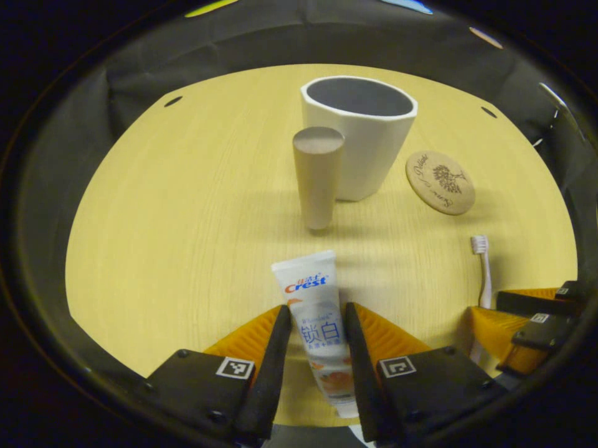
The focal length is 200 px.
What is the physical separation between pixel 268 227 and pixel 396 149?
0.127m

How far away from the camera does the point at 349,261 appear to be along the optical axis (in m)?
0.152

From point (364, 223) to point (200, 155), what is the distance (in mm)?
233

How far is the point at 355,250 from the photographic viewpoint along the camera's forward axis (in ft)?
0.509

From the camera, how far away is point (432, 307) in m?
0.123

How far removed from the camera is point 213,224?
0.599 ft

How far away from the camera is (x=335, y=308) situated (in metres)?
0.124

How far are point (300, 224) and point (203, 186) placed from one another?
0.128 meters

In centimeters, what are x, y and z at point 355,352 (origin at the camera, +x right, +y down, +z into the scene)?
(2.8, 7.8, 8.1)

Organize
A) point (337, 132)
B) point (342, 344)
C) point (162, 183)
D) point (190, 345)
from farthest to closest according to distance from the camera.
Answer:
point (162, 183) > point (190, 345) > point (342, 344) > point (337, 132)

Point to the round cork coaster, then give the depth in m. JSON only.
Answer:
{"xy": [440, 183], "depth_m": 0.168}

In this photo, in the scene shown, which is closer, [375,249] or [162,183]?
[375,249]

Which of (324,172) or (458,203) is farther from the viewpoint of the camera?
(458,203)

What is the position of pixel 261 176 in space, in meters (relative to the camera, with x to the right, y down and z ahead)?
(-0.040, -0.057, 0.202)

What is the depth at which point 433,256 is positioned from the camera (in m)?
0.142

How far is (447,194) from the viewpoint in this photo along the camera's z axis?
162mm

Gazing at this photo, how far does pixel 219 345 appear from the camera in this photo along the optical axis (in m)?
0.084

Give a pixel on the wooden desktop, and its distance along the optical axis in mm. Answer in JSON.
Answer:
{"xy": [180, 205], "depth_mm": 201}

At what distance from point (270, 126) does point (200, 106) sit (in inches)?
9.61

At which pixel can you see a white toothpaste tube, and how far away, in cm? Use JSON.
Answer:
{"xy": [310, 292], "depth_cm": 13.1}

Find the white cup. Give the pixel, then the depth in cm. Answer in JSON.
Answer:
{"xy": [364, 140], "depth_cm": 10.4}
